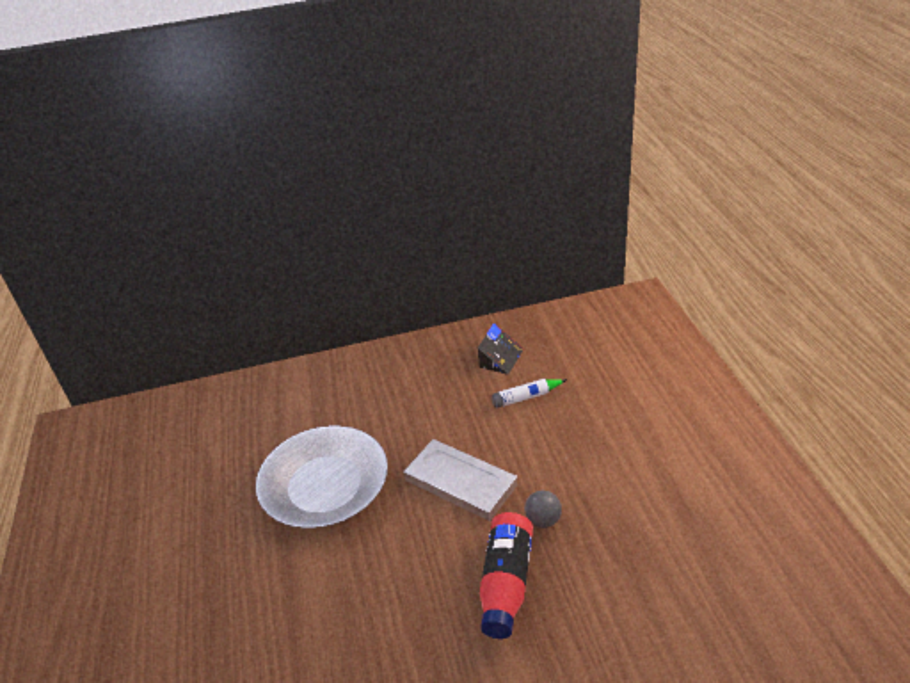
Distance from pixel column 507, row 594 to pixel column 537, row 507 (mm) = 111
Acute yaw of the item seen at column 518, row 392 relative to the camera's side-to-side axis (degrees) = 18
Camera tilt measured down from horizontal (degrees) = 39
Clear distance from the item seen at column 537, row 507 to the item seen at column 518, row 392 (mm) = 159
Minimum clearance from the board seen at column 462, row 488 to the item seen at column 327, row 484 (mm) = 19
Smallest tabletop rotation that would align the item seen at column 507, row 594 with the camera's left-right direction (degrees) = 80
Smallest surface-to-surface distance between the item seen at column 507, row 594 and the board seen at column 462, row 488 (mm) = 21
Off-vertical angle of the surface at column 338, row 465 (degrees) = 88
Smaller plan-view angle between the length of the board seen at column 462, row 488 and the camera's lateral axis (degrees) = 34
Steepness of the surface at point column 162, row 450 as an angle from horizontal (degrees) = 0
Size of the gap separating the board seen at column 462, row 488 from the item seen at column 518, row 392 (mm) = 90
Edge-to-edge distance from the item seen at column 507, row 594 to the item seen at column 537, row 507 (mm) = 8
